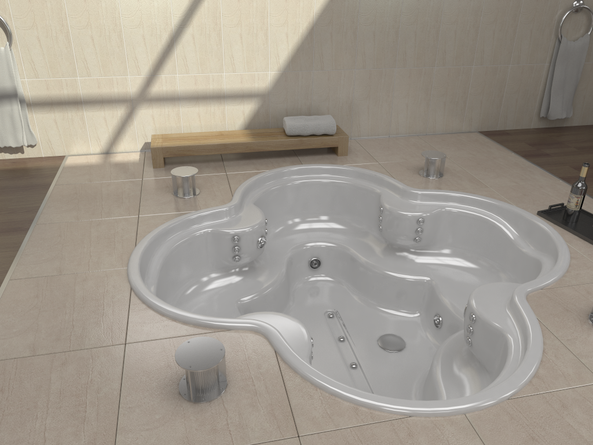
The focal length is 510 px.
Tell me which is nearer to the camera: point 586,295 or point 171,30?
point 586,295

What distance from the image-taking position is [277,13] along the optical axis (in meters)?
3.30

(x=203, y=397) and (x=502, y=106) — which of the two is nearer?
(x=203, y=397)

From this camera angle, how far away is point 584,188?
100 inches

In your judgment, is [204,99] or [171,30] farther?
[204,99]

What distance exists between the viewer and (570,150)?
12.0ft

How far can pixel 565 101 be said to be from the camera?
3.98m

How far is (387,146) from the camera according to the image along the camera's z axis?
12.1 ft

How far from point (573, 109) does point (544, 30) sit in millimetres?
742

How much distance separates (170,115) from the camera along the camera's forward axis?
344 cm

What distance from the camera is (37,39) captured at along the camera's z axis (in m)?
3.07

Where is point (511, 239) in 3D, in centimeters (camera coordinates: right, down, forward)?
(114, 9, 273)

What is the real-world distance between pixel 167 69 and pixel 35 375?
2.22m

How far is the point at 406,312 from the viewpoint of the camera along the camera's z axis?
9.73 ft

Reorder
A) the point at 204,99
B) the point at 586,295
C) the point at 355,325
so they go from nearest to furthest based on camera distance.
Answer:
the point at 586,295 < the point at 355,325 < the point at 204,99

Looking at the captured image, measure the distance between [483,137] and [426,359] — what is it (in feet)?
6.48

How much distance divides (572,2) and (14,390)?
4.14 m

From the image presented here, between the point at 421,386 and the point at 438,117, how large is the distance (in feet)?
7.15

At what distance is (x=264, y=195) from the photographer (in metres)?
3.07

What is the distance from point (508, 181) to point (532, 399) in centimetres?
182

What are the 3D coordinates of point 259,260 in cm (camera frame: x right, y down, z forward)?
(-21, 22, 296)

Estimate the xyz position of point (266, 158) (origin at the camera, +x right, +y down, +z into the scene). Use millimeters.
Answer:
(-198, -426, 3417)

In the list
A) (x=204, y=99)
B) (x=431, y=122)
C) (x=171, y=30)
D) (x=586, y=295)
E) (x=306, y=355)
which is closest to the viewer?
(x=306, y=355)
